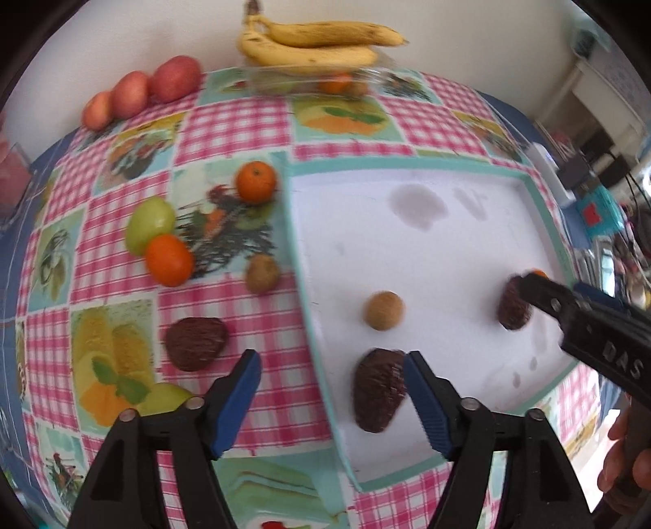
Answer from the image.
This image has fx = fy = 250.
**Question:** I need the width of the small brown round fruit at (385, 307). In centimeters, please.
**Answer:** Roughly 2.6 cm.

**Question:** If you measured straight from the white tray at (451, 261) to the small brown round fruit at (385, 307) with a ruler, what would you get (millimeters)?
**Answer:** approx 87 mm

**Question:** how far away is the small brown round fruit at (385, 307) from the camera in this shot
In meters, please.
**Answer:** Maybe 0.156 m.

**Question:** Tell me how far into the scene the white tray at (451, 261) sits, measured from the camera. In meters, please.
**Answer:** The white tray at (451, 261) sits about 0.196 m away.

